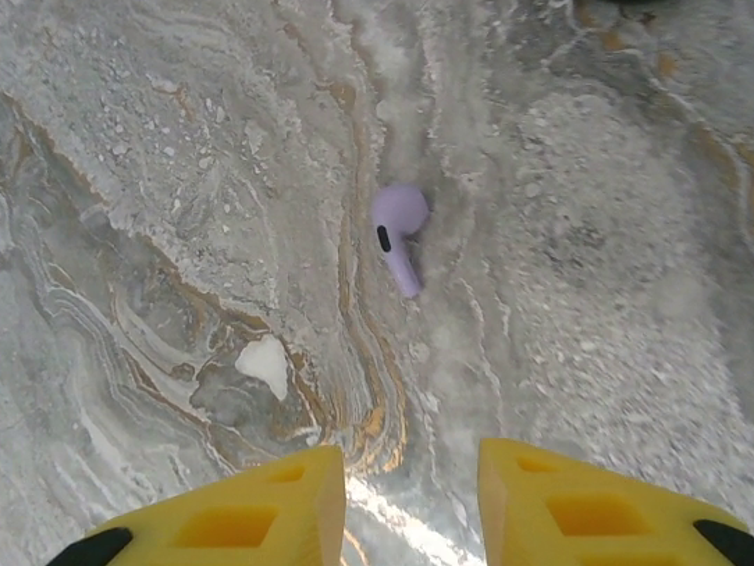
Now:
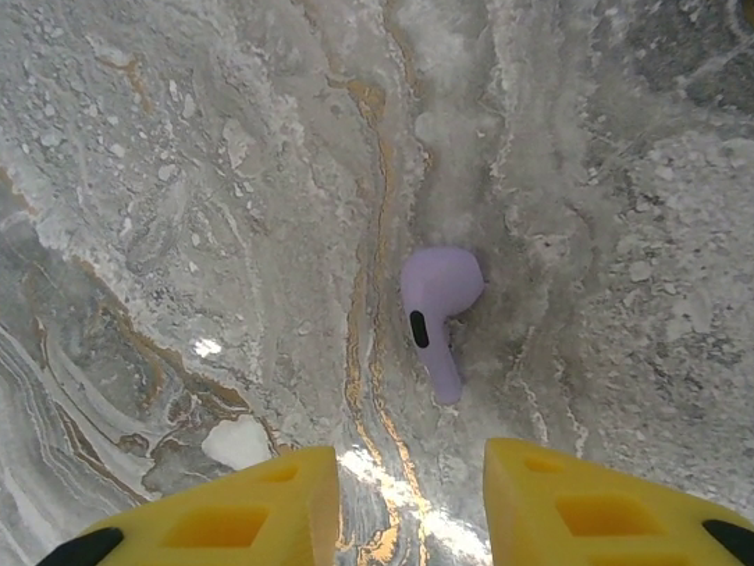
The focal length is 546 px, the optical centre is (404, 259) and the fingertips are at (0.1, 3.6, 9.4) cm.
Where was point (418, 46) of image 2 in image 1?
[374, 57]
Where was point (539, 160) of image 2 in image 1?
[459, 123]
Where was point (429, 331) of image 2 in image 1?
[390, 241]
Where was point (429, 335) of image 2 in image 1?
[391, 243]
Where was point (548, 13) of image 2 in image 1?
[457, 28]
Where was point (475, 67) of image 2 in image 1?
[413, 67]
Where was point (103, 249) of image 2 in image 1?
[159, 224]
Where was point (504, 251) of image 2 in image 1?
[442, 188]
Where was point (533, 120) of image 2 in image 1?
[453, 97]
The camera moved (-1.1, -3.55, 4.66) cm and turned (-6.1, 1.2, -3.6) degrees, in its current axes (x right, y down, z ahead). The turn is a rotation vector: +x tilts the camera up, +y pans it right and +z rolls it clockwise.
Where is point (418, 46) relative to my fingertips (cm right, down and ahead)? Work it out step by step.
Match in image 1: (374, 57)
Lens distortion: small
With the camera's turn undone = (374, 57) rotated by (6.1, -1.2, 3.6) degrees = (376, -14)
Shift in y = -14 − 46 = -60 px
Pixels from centre = -14 − 259 = -273 px
Depth = (focal length × move down − pixels from centre × move ahead) ÷ shift = (546 × (-3.55) − (-273) × 4.66) ÷ (-60) = (-1938.3 − (-1272.18)) ÷ (-60) = -666.12 ÷ (-60) = 11.1 cm
Right of the camera = (x − centre x) × depth ÷ focal length = (418 − 404) × 11.1 ÷ 546 = 0.3 cm
Down from the camera = (y − centre y) × depth ÷ focal length = (46 − 259) × 11.1 ÷ 546 = -4.3 cm
Offset = (right, down, depth) − fingertips = (0.3, -4.3, 11.1) − (0.1, 3.6, 9.4) = (0.2, -7.9, 1.7) cm
Between the fingers? no
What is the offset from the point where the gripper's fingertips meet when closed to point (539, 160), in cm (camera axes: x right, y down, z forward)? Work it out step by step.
Match in image 1: (459, 123)
Lens distortion: small
With the camera's turn undone = (459, 123) rotated by (6.1, -1.2, 3.6) degrees = (460, 63)
Shift in y = 63 − 160 = -97 px
Pixels from centre = 63 − 259 = -196 px
Depth = (focal length × move down − pixels from centre × move ahead) ÷ shift = (546 × (-3.55) − (-196) × 4.66) ÷ (-97) = (-1938.3 − (-913.36)) ÷ (-97) = -1024.94 ÷ (-97) = 10.6 cm
Right of the camera = (x − centre x) × depth ÷ focal length = (539 − 404) × 10.6 ÷ 546 = 2.6 cm
Down from the camera = (y − centre y) × depth ÷ focal length = (160 − 259) × 10.6 ÷ 546 = -1.9 cm
Offset = (right, down, depth) − fingertips = (2.6, -1.9, 10.6) − (0.1, 3.6, 9.4) = (2.5, -5.5, 1.2) cm
Between the fingers? no
